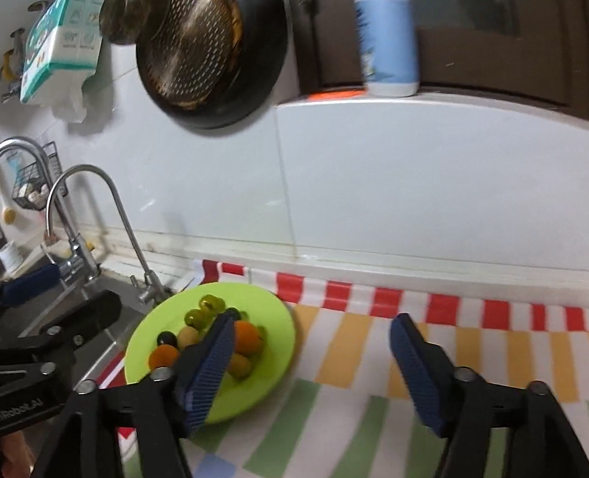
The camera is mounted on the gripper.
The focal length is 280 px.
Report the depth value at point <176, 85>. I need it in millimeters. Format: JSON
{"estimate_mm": 278}
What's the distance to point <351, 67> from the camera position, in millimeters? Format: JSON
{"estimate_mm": 300}
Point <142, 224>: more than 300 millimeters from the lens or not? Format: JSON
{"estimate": true}
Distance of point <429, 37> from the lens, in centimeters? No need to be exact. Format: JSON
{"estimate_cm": 24}
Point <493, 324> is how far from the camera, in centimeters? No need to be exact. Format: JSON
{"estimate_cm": 28}
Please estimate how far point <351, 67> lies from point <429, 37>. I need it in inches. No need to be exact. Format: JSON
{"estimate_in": 4}
